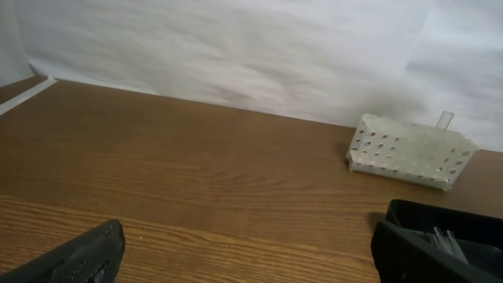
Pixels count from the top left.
* **width of the white perforated rack:** 10.3 cm
